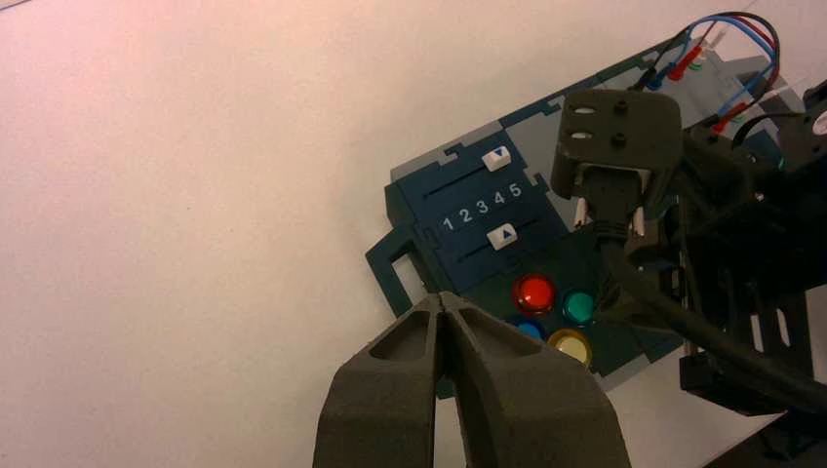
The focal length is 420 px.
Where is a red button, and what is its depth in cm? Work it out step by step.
Position in the image: (532, 292)
Edge pixels: (519, 279), (549, 309)
Apparent span = sqrt((549 - 519)^2 + (309 - 279)^2) = 42 px
Actual span: about 3.1 cm
Depth = focal length * actual span / apparent span = 420 * 3.1 / 42 = 31.0 cm
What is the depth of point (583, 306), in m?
0.313
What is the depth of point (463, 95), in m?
0.416
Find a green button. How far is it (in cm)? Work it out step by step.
Position in the image: (578, 306)
Edge pixels: (578, 292), (578, 324)
Apparent span = 324 - 292 = 32 px
Actual span: about 2.4 cm
Depth = focal length * actual span / apparent span = 420 * 2.4 / 32 = 31.5 cm
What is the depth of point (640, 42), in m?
0.431
